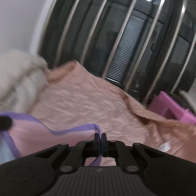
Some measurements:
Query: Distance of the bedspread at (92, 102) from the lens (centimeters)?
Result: I'd say 41.4 centimeters.
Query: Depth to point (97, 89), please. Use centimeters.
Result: Looks like 53.1 centimeters.
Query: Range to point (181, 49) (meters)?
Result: Approximately 0.455 meters.
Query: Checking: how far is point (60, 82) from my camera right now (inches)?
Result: It's 18.9 inches away.
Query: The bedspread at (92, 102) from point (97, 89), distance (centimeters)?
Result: Somewhere around 13.2 centimeters.
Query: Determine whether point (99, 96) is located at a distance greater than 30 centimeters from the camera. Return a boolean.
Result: True
